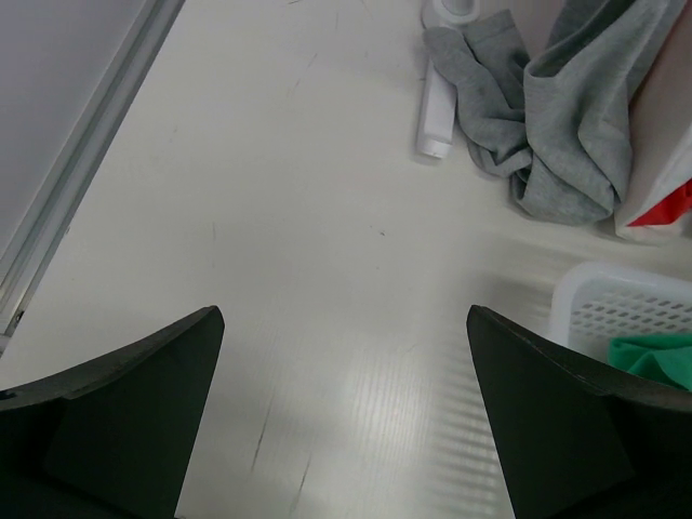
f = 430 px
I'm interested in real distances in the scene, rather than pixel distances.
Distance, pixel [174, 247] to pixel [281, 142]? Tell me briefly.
Straight-line distance, pixel [174, 247] to pixel [281, 142]: 5 inches.

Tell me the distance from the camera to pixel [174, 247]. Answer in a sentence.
Along the camera's viewing axis, pixel [174, 247] is 14 inches out.

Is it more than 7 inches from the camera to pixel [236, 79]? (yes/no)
Yes.

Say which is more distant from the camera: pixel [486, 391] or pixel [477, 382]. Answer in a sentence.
Of pixel [486, 391] and pixel [477, 382], the camera is farther from pixel [477, 382].

